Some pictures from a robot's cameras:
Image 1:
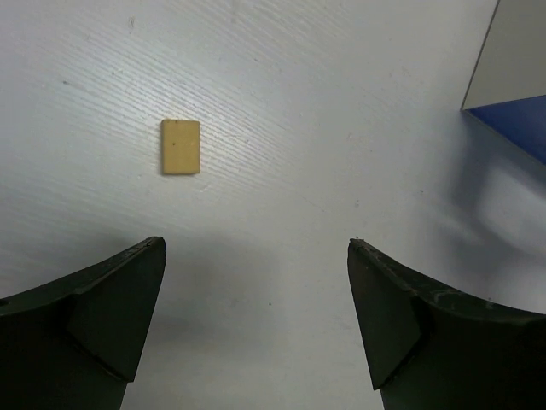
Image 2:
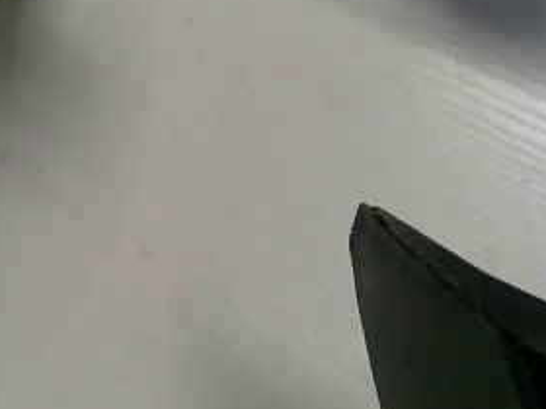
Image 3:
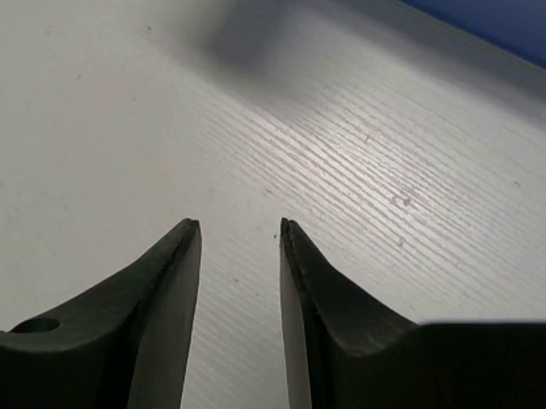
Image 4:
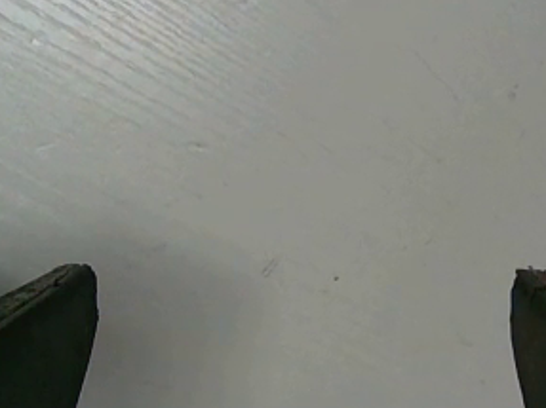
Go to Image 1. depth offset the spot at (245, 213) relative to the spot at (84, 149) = 4cm
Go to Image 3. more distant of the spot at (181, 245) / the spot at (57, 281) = the spot at (57, 281)
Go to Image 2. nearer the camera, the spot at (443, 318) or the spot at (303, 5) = the spot at (443, 318)
